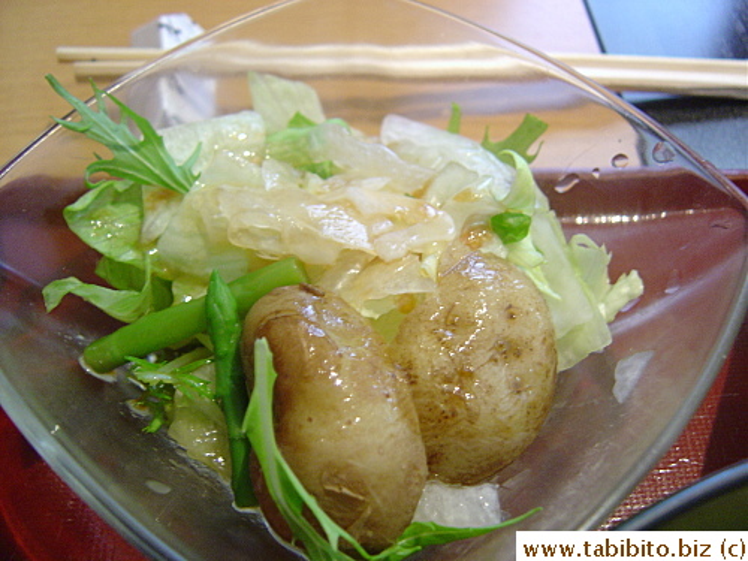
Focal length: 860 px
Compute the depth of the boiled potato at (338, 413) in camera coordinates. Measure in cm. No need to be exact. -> around 15 cm
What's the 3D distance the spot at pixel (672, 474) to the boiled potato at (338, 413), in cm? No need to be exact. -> around 9 cm
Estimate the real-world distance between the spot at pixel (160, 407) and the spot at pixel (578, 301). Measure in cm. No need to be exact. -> around 10 cm
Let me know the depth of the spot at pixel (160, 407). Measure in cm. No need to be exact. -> around 19 cm
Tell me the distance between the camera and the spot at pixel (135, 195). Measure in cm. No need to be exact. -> around 21 cm
